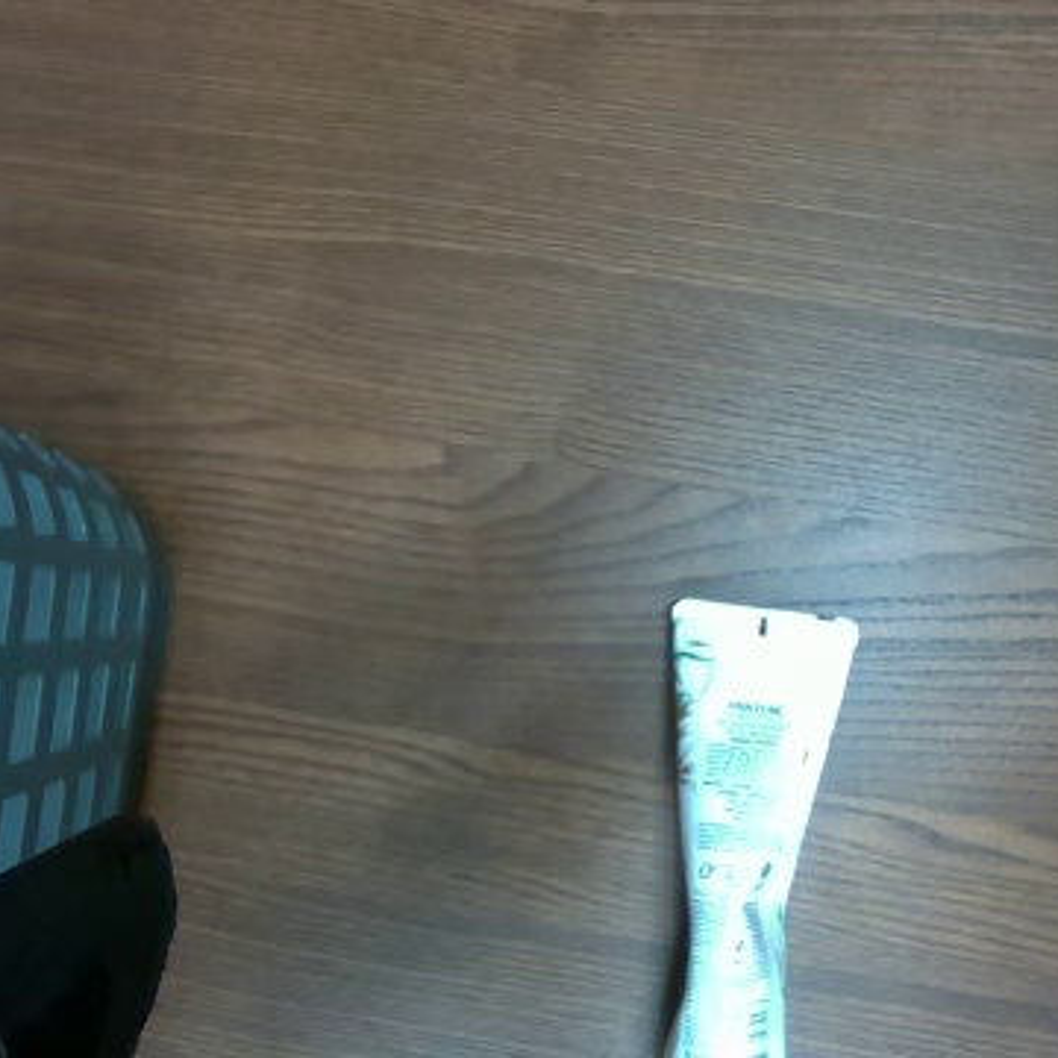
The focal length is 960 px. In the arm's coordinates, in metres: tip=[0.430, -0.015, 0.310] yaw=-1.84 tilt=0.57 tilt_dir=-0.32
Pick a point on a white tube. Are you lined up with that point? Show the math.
White tube: at (759, 659)
Spot straight below the gripper: (627, 693)
Offset right in the image ≈ 0.054 m
Offset up in the image ≈ 0.016 m
Image right, in the arm's axes = (cos(yaw), sin(yaw)) = (cos(-1.84), sin(-1.84)) = (-0.266, -0.964)
Image up, in the arm's axes = (-sin(yaw), cos(yaw)) = (0.964, -0.266)
Move = offset right * image right + offset up * image up = 0.054 * (-0.266, -0.964) + 0.016 * (0.964, -0.266) = (0.001, -0.056) m
New position = tip + move = (0.430, -0.015) + (0.001, -0.056) = (0.431, -0.071) m
Distance to move = sqrt(0.001^2 + (-0.056)^2) = 0.056 m
Lined up (within 0.02 m)? 0.056 >= 0.02, so no
